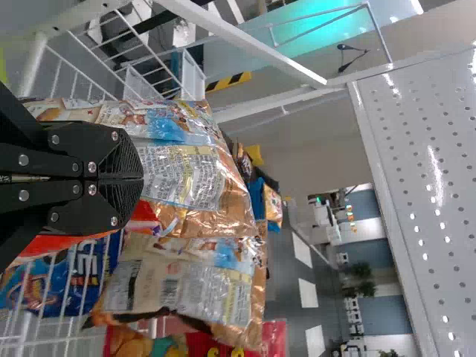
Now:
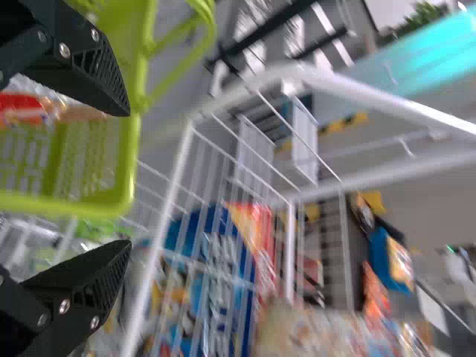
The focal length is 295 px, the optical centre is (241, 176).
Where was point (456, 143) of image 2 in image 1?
[319, 103]
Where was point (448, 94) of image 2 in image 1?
[318, 61]
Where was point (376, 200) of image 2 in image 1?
[256, 153]
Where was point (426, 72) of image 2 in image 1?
[302, 39]
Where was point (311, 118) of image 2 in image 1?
[199, 72]
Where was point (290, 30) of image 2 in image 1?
out of view
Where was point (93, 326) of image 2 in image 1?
on the gripper
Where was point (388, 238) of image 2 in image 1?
[264, 185]
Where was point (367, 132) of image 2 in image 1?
[252, 90]
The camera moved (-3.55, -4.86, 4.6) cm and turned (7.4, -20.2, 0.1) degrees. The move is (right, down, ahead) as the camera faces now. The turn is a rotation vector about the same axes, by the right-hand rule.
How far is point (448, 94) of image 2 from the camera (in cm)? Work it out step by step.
Match in image 1: (318, 61)
Lens distortion: small
Corrected for the turn = (318, 61) rotated by (-7.4, 20.2, -0.1) degrees = (439, 87)
Parallax in x = 439 - 448 = -9 px, too small to triangulate
Estimated depth: about 156.3 cm
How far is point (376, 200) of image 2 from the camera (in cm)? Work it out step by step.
Match in image 1: (256, 153)
Lens distortion: small
Corrected for the turn = (256, 153) rotated by (-7.4, 20.2, -0.1) degrees = (367, 191)
Parallax in x = 367 - 376 = -9 px, too small to triangulate
Estimated depth: about 153.4 cm
